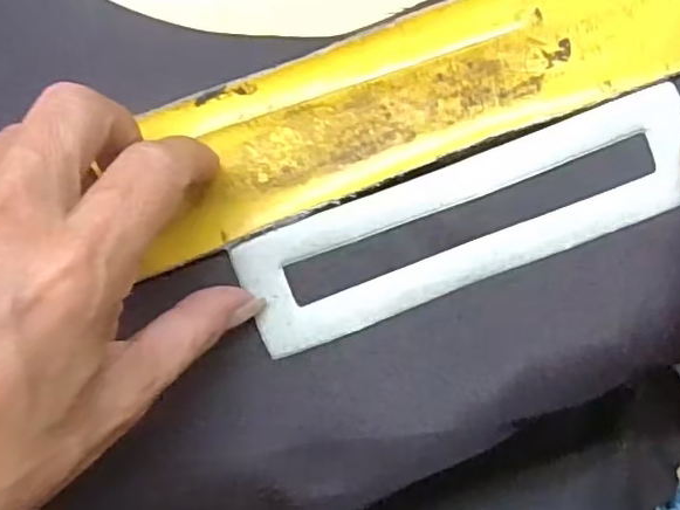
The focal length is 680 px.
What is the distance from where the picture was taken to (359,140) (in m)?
0.22

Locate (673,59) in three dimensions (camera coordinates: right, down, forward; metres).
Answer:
(0.110, -0.064, 0.220)

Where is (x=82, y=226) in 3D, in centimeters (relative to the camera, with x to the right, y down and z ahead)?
(-5.9, -0.7, 16.0)

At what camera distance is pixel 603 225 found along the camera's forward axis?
227 mm

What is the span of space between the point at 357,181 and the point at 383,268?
31 millimetres

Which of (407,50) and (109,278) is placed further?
(407,50)

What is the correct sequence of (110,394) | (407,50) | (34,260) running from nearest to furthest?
(34,260), (110,394), (407,50)

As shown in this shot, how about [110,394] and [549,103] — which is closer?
[110,394]

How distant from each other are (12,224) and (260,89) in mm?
89

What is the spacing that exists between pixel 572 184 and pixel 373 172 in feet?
0.22

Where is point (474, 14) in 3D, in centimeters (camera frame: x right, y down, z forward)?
(4.3, -7.6, 21.5)

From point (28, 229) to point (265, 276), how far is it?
83 millimetres

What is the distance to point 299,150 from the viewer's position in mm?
219

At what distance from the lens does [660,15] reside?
21.8cm

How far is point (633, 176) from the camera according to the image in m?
0.23

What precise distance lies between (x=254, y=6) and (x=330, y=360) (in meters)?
0.20

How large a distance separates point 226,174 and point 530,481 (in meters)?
0.24

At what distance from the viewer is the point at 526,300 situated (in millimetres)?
229

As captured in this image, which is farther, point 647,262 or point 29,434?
point 647,262

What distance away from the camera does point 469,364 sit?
0.23 meters

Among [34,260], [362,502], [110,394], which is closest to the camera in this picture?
[34,260]

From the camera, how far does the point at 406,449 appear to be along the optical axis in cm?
23.4

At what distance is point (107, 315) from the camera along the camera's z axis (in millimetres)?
164
